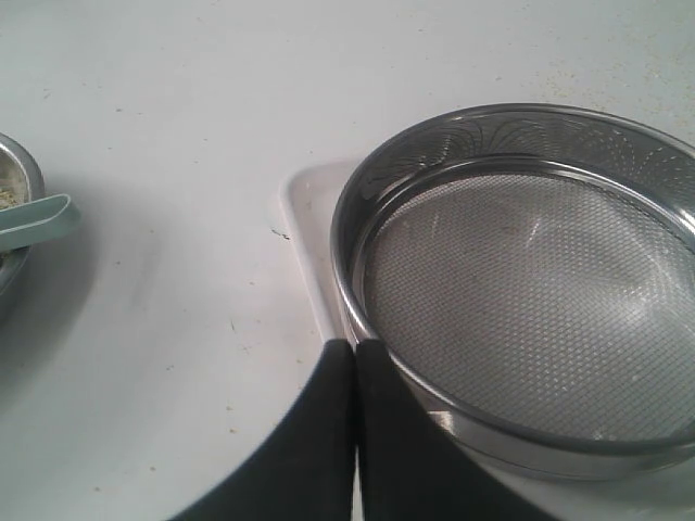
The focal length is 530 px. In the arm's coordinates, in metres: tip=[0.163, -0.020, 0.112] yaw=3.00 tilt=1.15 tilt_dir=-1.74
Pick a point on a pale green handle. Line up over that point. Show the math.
Pale green handle: at (38, 214)
Going straight down, the gripper lands: below the picture
Gap right in the picture ≈ -0.142 m
Gap up in the picture ≈ 0.126 m
Picture right, in the arm's axes = (cos(yaw), sin(yaw)) = (cos(3.00), sin(3.00)) = (-0.990, 0.141)
Picture up, in the arm's axes = (-sin(yaw), cos(yaw)) = (-0.141, -0.990)
Move = gap right × picture right + gap up × picture up = -0.142 × (-0.990, 0.141) + 0.126 × (-0.141, -0.990) = (0.123, -0.145) m
Goal = tip + move = (0.163, -0.020) + (0.123, -0.145) = (0.286, -0.165) m
Distance to move = √(0.123² + (-0.145)²) = 0.190 m
Lined up to begin with (within 0.02 m)? 0.190 ≥ 0.02, so no
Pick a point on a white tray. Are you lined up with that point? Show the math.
White tray: at (307, 212)
Going straight down, the gripper lands: below the picture
Gap right in the picture ≈ -0.019 m
Gap up in the picture ≈ 0.187 m
Picture right, in the arm's axes = (cos(yaw), sin(yaw)) = (cos(3.00), sin(3.00)) = (-0.990, 0.141)
Picture up, in the arm's axes = (-sin(yaw), cos(yaw)) = (-0.141, -0.990)
Move = gap right × picture right + gap up × picture up = -0.019 × (-0.990, 0.141) + 0.187 × (-0.141, -0.990) = (-0.008, -0.188) m
Goal = tip + move = (0.163, -0.020) + (-0.008, -0.188) = (0.155, -0.208) m
Distance to move = √((-0.008)² + (-0.188)²) = 0.188 m
Lined up (within 0.02 m)? 0.188 ≥ 0.02, so no
